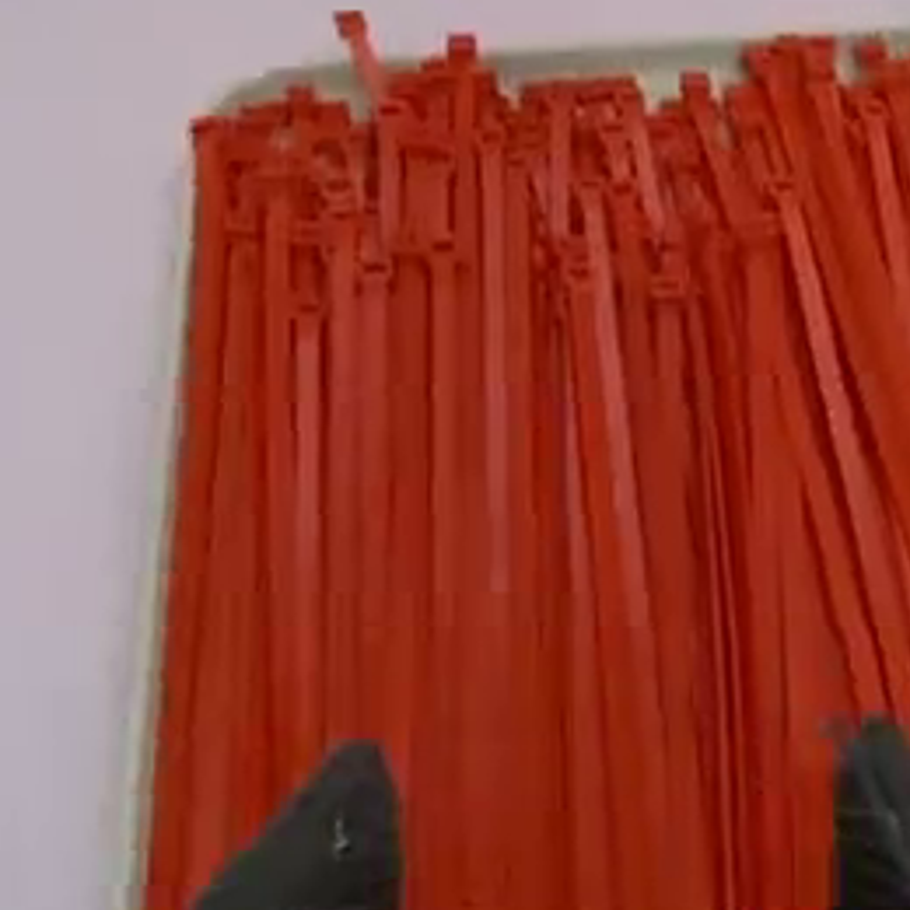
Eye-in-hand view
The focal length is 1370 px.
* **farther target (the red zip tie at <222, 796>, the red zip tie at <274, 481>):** the red zip tie at <274, 481>
